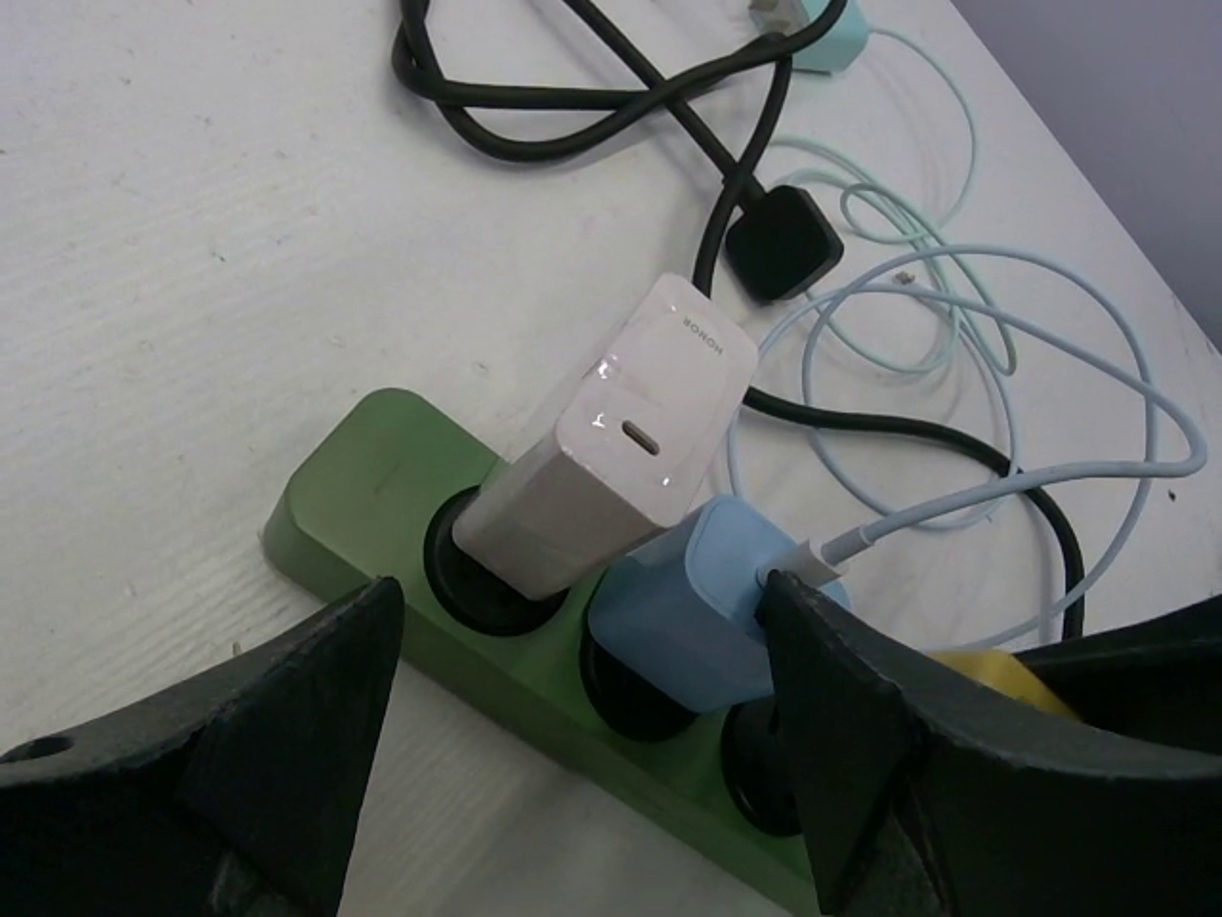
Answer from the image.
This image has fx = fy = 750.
Which of the white charger or the loose black plug could a straight wire from the camera reach using the shorter length?
The white charger.
If depth is the z coordinate along the optical axis, pointing away from the lens, is the depth of the loose black plug higher than that of the blue adapter?
Yes.
